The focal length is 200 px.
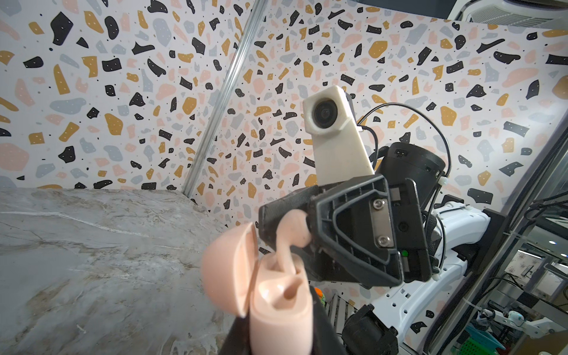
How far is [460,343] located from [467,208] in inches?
19.67

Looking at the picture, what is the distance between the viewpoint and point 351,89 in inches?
28.45

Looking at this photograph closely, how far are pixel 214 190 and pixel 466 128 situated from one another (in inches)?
35.89

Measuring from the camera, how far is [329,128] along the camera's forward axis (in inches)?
6.28

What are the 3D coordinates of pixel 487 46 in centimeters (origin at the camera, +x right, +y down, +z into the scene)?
(60.4, -38.3, 58.1)

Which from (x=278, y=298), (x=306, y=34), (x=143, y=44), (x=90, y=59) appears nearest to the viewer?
(x=278, y=298)

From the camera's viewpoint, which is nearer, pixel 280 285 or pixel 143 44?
pixel 280 285

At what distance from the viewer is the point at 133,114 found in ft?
1.98

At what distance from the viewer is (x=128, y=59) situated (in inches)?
21.03

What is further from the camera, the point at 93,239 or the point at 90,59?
the point at 90,59

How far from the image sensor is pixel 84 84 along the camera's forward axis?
19.06 inches

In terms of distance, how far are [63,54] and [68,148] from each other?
0.20 m

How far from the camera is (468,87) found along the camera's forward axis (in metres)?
0.60

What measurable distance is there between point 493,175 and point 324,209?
0.75 metres

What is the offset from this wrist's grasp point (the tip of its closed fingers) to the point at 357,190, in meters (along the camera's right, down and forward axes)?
(0.047, -0.049, 0.024)

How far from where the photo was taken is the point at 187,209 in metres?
0.74

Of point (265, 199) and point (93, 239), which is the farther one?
point (265, 199)

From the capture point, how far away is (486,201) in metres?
0.57

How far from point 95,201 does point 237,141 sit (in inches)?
19.67

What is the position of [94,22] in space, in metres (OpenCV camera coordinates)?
(-0.418, -0.351, 0.453)

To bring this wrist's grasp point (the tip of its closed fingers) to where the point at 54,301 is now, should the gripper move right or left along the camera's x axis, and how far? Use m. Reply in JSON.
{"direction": "left", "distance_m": 0.326}

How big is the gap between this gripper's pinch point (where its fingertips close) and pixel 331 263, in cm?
6.3

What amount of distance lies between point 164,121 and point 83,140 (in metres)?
0.22

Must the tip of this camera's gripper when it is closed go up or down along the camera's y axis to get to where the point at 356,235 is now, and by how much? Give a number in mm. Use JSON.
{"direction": "up", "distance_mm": 22}

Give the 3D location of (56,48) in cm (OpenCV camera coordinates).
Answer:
(-47.3, -27.6, 42.3)

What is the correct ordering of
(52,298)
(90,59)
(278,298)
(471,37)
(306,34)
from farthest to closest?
(306,34), (471,37), (90,59), (52,298), (278,298)

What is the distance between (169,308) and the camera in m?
0.36
